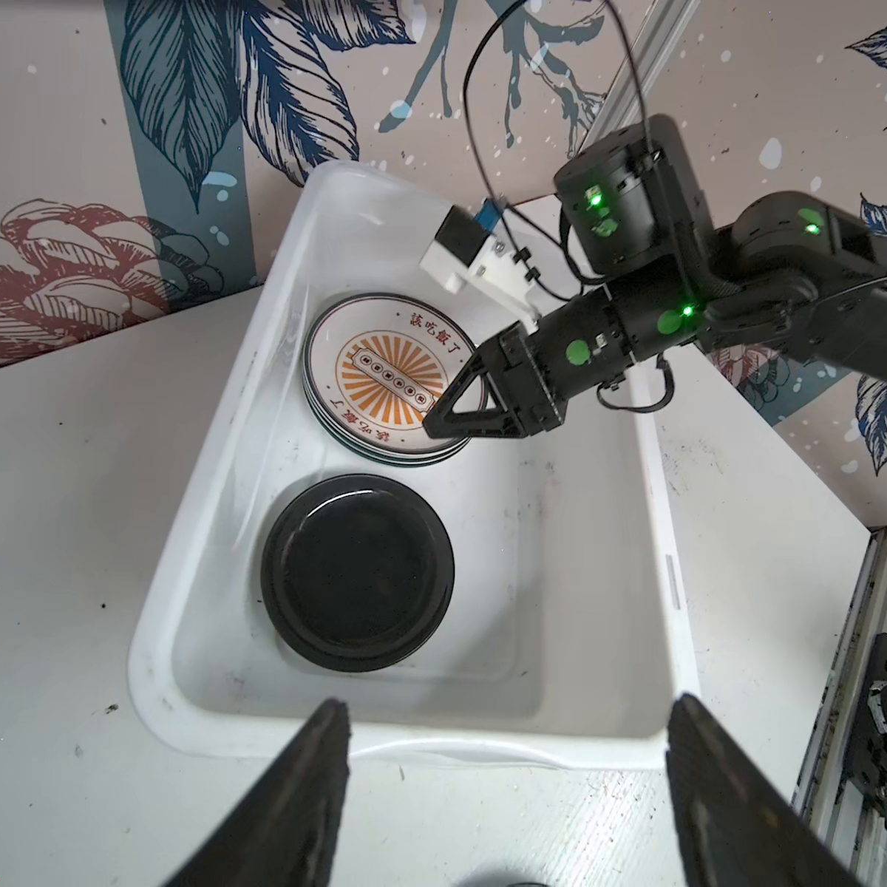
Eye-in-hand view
Is the black plate at <355, 562> located right or left of the gripper in the camera view? -> left
Would the plastic bin at <552, 670> be close enough for the gripper fingertips to reach if they can move at most 0.2 metres in a straight line? Return a boolean. -> false
